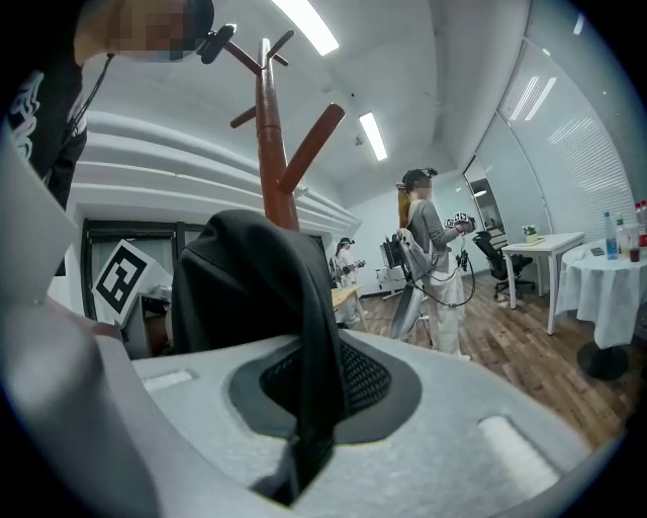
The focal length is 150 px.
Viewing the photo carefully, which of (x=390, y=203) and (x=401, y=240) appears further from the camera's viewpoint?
(x=390, y=203)

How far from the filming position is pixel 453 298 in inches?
33.95

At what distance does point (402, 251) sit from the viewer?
0.97 metres

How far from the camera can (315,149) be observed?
0.12 m

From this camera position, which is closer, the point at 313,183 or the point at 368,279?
the point at 313,183

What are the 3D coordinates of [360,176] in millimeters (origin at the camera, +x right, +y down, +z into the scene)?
(1008, -2327, 4099)

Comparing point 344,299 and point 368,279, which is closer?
point 344,299

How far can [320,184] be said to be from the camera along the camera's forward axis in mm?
3448

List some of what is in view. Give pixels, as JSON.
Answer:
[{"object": "cloth", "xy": [252, 292]}]

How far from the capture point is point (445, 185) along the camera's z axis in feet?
9.71

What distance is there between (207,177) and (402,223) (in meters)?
1.69

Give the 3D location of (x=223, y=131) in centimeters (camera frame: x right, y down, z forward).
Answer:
(-134.7, -165.9, 145.4)

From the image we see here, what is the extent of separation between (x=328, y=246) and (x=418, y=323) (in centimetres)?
237.4

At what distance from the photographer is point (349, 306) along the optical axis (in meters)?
2.42

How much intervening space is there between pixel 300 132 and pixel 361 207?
8.333 ft

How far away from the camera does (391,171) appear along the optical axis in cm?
363.1

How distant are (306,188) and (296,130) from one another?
1437 mm

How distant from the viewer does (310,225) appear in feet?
8.89
